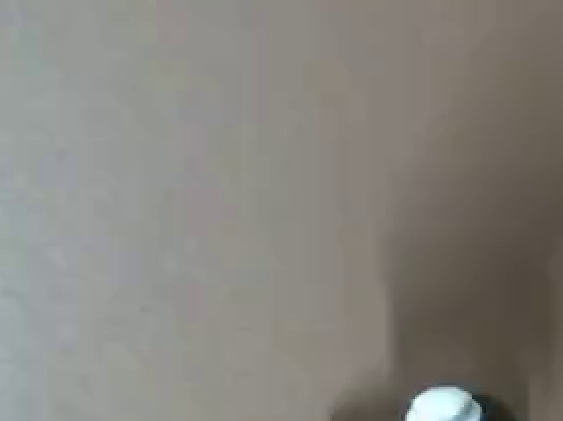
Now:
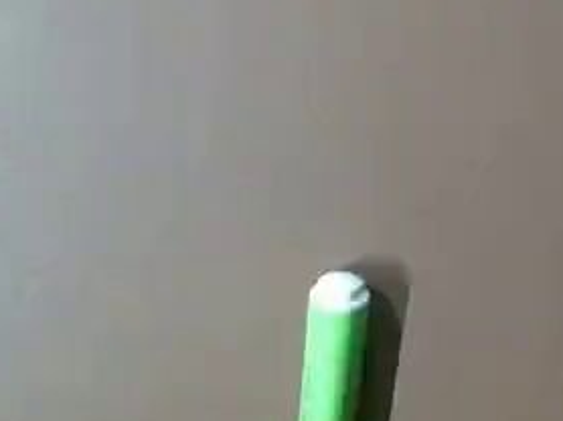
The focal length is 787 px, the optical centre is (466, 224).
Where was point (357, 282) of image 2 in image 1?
out of view
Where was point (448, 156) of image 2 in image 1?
out of view
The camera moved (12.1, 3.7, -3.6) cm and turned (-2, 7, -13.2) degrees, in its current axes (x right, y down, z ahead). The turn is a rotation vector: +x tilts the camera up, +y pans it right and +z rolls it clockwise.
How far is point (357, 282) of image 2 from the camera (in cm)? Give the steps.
In image 1: out of view, so can't triangulate
Estimated depth ≈ 20.3 cm
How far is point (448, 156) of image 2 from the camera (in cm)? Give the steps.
In image 1: out of view, so can't triangulate
Estimated depth ≈ 19.9 cm
